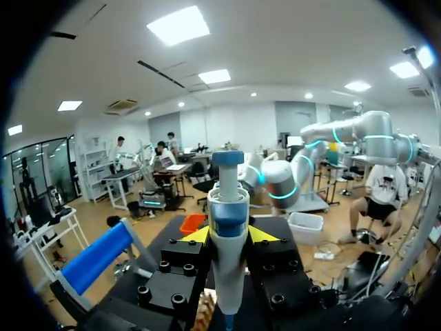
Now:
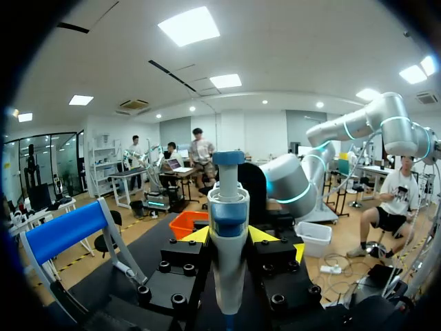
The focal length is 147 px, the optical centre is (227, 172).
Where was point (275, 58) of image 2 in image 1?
[264, 54]
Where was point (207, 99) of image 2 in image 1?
[196, 94]
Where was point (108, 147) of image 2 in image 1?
[99, 149]
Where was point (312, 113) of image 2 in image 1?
[301, 104]
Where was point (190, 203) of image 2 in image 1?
[185, 199]
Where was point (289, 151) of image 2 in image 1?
[278, 141]
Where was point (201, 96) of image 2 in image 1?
[190, 92]
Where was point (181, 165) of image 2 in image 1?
[174, 163]
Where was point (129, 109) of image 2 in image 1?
[118, 110]
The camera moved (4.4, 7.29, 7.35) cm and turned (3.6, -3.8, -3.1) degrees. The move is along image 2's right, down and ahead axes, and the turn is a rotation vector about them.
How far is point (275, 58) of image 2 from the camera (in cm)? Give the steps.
Match in image 1: (264, 54)
Lens distortion: too large to triangulate
Depth by eye ≈ 178.8 cm
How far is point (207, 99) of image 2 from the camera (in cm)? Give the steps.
Match in image 1: (196, 94)
Lens distortion: too large to triangulate
Depth by eye ≈ 365.9 cm
